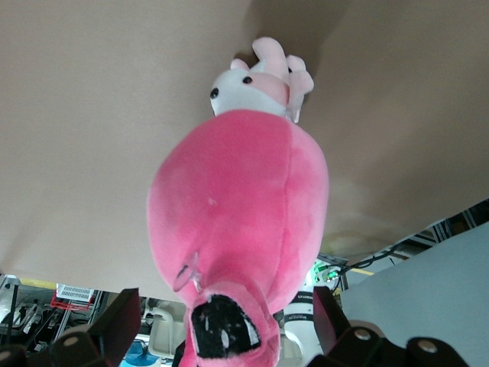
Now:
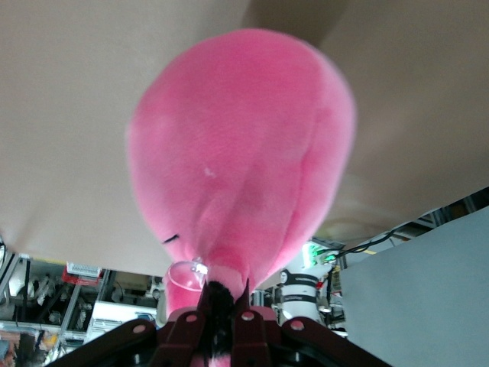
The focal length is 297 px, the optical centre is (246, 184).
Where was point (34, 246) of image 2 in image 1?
[21, 266]
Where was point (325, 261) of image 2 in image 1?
[327, 277]
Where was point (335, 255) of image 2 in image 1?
[338, 272]
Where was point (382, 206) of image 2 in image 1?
[385, 217]
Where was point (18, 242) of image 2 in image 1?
[5, 262]
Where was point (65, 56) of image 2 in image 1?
[63, 57]
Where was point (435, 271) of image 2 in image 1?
[439, 290]
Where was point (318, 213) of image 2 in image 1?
moved
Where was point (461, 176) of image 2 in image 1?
[465, 185]
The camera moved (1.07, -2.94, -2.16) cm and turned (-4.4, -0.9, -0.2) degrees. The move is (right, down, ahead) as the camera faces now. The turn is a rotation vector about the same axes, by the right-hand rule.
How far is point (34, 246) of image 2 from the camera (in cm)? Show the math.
Same point in image 1: (21, 266)
Lens distortion: small
Without the rotation = (21, 266) rotated by (4.4, 0.9, 0.2) degrees = (32, 240)
Shift in y = 240 - 246 = -6 px, too small to triangulate
Depth by eye ≈ 120.0 cm
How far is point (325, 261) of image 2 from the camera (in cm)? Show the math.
Same point in image 1: (327, 277)
Lens distortion: small
Without the rotation = (327, 277) rotated by (4.4, 0.9, 0.2) degrees = (330, 253)
Shift in y = 253 - 261 = -8 px, too small to triangulate
Depth by eye ≈ 103.0 cm
